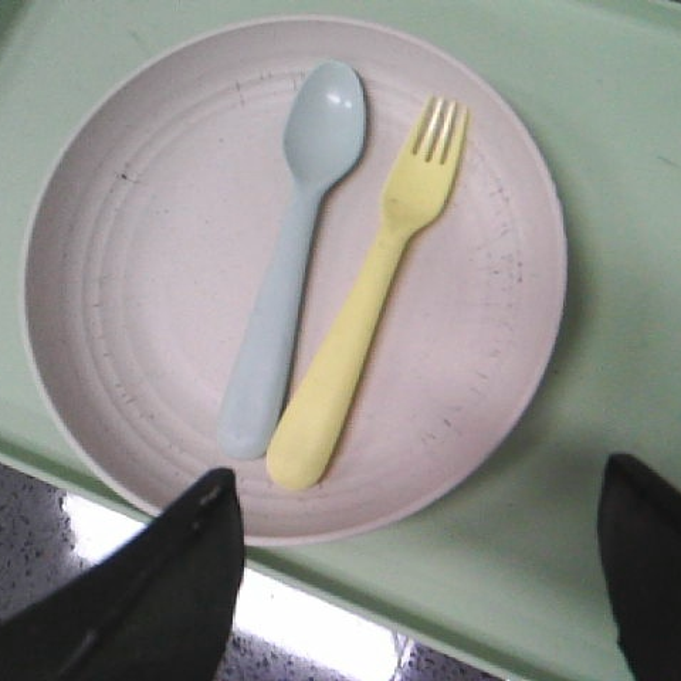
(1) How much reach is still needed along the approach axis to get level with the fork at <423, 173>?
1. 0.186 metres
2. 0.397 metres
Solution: 1
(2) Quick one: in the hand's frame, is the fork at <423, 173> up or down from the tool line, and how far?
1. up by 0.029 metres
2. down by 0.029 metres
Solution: 1
